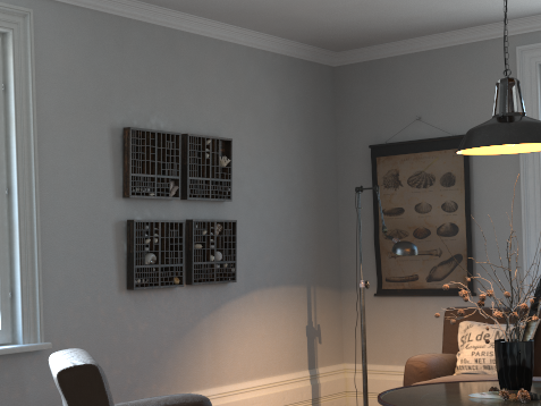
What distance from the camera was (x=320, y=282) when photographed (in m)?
7.64

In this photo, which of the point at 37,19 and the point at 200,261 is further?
the point at 200,261

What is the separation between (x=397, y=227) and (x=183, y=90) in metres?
2.09

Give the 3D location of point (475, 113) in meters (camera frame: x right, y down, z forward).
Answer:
(1.42, -0.62, 7.31)

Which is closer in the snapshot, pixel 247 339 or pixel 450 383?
pixel 450 383

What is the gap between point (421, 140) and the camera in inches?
295

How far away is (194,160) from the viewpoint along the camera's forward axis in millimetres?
6371

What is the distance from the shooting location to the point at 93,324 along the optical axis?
5616mm

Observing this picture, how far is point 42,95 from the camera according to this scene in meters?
5.41

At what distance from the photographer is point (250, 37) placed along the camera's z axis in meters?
7.00

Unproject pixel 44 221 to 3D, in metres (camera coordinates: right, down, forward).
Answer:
(-1.22, 0.10, 5.36)

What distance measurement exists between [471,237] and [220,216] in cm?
183

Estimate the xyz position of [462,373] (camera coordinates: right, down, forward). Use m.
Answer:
(1.18, 1.06, 6.38)

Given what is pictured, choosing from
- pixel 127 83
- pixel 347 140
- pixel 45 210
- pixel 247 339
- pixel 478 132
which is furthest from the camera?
pixel 347 140

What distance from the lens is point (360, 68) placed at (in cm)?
784

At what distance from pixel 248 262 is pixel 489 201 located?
174cm

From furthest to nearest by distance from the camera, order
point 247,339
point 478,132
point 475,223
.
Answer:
point 475,223, point 247,339, point 478,132

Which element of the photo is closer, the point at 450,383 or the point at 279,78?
the point at 450,383

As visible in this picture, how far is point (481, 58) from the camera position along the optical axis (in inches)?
288

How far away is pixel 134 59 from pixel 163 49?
0.97ft

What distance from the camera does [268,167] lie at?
7.15 metres

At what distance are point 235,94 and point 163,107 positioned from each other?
0.77 meters

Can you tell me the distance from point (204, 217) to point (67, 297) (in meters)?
1.34
